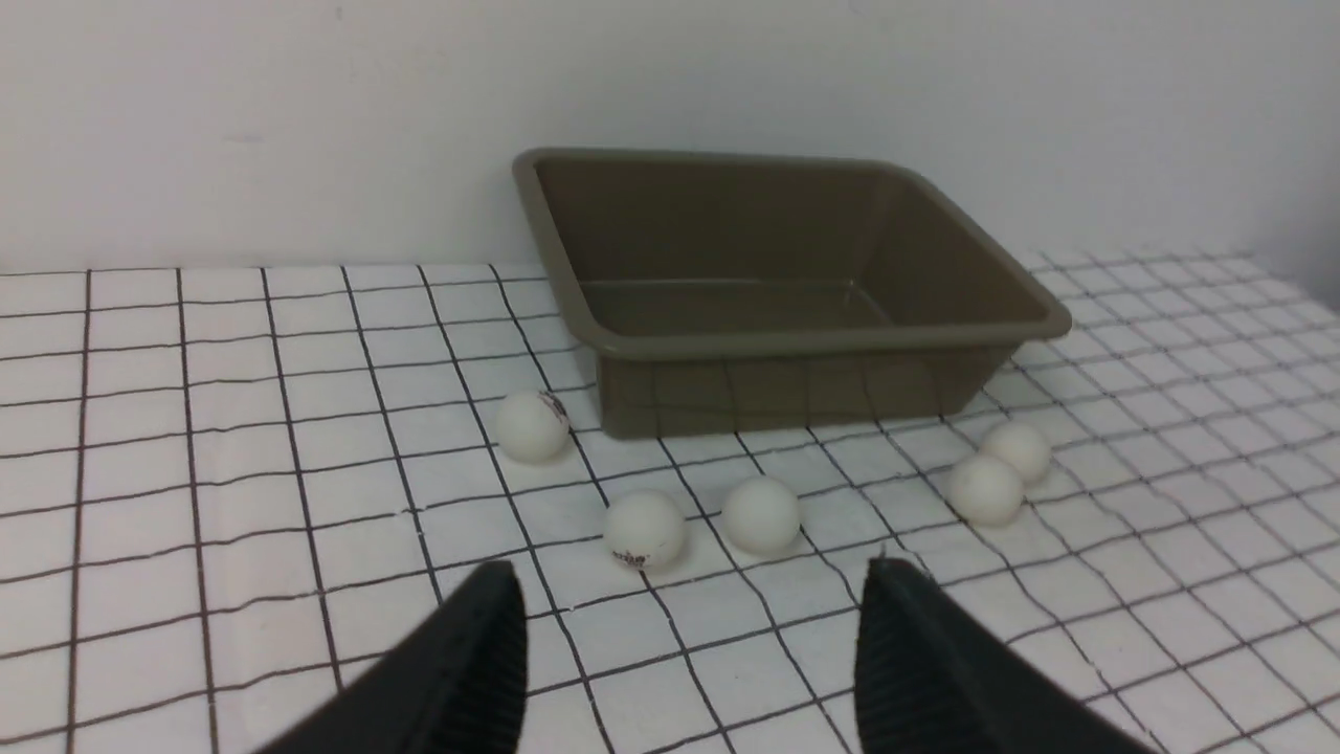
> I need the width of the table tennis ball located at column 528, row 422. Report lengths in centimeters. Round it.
About 4 cm across.
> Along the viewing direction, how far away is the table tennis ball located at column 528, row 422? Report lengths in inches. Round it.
I'd estimate 19 in.
